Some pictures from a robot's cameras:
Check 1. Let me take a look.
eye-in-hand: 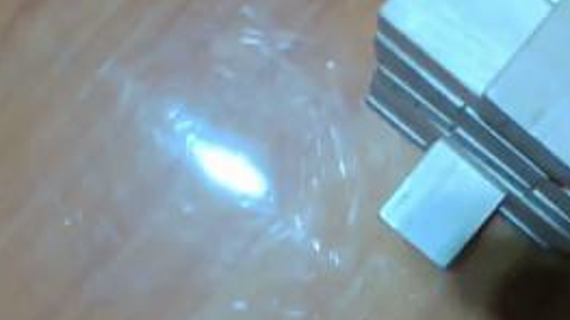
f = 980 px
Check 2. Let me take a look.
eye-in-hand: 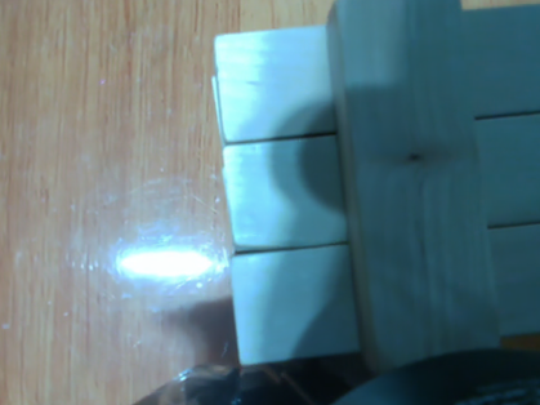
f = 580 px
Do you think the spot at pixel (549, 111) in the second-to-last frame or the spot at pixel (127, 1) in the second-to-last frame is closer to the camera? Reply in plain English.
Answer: Between the spot at pixel (127, 1) in the second-to-last frame and the spot at pixel (549, 111) in the second-to-last frame, the nearer to the camera turns out to be the spot at pixel (549, 111) in the second-to-last frame.
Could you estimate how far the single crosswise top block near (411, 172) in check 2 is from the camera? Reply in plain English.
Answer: The single crosswise top block near (411, 172) in check 2 sits 121mm from the camera.
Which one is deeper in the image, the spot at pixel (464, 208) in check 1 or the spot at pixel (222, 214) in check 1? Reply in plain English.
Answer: Between the spot at pixel (222, 214) in check 1 and the spot at pixel (464, 208) in check 1, the object deeper in the scene is the spot at pixel (222, 214) in check 1.
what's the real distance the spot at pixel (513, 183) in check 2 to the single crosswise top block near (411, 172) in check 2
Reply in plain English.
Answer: The vector from the spot at pixel (513, 183) in check 2 to the single crosswise top block near (411, 172) in check 2 has a length of 27mm.
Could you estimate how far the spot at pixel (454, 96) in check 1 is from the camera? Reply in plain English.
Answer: Relative to the camera, the spot at pixel (454, 96) in check 1 sits at a depth of 198mm.
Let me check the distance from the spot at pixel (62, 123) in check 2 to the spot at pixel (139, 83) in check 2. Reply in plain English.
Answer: A string stretched from the spot at pixel (62, 123) in check 2 to the spot at pixel (139, 83) in check 2 would measure 36mm.
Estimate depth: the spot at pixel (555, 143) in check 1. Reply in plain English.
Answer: The distance between the lens and the spot at pixel (555, 143) in check 1 is 180mm.
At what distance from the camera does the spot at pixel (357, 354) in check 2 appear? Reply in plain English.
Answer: From where the picture was taken, the spot at pixel (357, 354) in check 2 is about 137mm away.
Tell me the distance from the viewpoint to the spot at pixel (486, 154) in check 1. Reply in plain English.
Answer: The distance between the lens and the spot at pixel (486, 154) in check 1 is 233mm.
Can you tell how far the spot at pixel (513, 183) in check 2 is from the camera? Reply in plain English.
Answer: The camera sees the spot at pixel (513, 183) in check 2 at a depth of 131mm.
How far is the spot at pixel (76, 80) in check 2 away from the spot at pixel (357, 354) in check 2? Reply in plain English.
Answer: The spot at pixel (76, 80) in check 2 and the spot at pixel (357, 354) in check 2 sit about 170mm from each other.
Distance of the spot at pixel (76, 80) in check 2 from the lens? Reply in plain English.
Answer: Seen from the camera, the spot at pixel (76, 80) in check 2 lies at a depth of 242mm.
